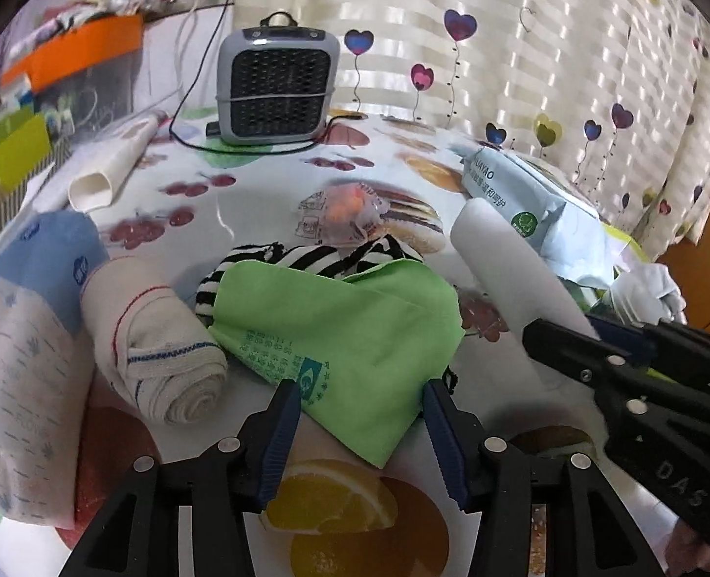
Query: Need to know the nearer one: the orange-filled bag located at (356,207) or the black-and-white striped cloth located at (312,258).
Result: It's the black-and-white striped cloth.
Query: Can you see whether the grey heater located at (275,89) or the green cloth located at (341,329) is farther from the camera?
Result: I'd go with the grey heater.
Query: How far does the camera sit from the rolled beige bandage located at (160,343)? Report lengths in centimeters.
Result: Estimated at 8.4 cm.
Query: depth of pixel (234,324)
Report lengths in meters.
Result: Estimated at 0.118 m.
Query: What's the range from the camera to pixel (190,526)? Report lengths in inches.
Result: Roughly 3.0 in.
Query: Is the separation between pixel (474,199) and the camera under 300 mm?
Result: Yes
